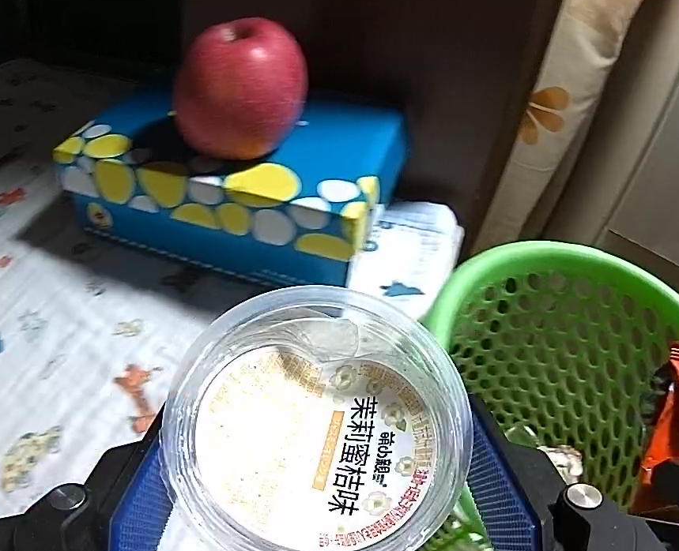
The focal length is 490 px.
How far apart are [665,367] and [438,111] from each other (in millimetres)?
259

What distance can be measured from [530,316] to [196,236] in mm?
261

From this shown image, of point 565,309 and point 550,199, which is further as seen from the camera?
point 550,199

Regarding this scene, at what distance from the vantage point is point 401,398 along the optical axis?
0.371 ft

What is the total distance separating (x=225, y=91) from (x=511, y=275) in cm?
22.4

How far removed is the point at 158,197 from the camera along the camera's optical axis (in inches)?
11.52

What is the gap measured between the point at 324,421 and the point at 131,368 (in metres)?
0.210

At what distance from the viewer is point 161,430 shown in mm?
97

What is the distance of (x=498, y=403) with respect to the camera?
439 millimetres

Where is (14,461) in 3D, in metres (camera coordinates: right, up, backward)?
(-0.186, -0.107, -0.220)

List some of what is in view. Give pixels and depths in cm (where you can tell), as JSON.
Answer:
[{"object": "red apple", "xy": [239, 97], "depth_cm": 25.4}, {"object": "clear plastic cup", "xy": [314, 444]}, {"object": "blue spotted tissue box", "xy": [236, 192], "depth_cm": 27.5}, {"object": "green mesh basket", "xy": [560, 341]}]

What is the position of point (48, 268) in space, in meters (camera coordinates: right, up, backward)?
(-0.222, 0.006, -0.326)

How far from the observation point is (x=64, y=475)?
0.222 metres

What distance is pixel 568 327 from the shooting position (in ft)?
1.239

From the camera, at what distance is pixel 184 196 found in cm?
28.7

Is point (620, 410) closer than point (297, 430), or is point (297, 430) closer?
point (297, 430)

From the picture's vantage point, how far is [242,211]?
282mm

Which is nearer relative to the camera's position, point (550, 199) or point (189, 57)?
point (189, 57)
